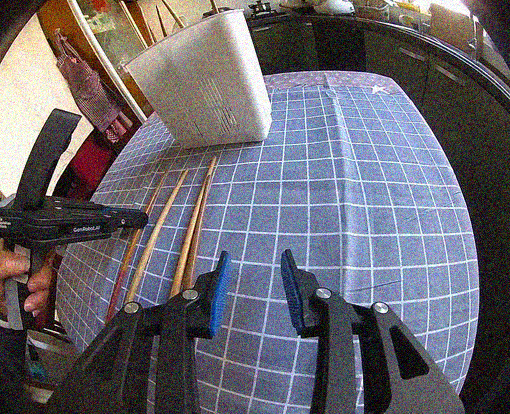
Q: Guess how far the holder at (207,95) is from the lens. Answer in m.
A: 0.178m
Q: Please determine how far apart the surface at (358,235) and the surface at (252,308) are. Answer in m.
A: 0.100m
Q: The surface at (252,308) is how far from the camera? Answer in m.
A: 0.134m
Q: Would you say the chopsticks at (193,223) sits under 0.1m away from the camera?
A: no
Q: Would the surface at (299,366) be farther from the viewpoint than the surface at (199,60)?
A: no
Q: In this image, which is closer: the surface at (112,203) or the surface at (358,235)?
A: the surface at (358,235)
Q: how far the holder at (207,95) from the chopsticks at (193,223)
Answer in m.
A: 0.135m
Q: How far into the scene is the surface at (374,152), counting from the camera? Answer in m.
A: 0.175m
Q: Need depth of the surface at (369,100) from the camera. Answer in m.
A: 0.226m
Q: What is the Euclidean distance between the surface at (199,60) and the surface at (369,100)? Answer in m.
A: 0.243m
